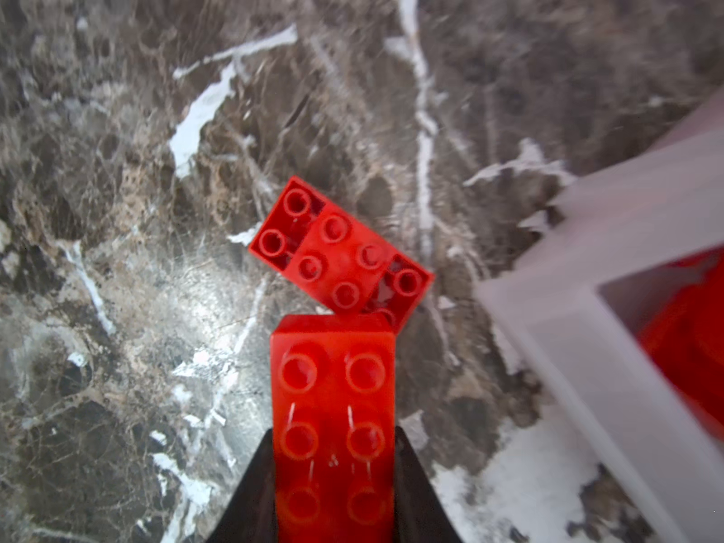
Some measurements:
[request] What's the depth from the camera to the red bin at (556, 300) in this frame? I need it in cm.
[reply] 9.4 centimetres
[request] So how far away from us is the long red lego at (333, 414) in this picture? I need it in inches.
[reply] 2.9 inches
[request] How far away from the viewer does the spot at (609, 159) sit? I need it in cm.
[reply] 13.8 centimetres
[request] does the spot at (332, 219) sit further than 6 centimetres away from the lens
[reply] Yes
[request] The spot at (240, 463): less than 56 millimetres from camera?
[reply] No
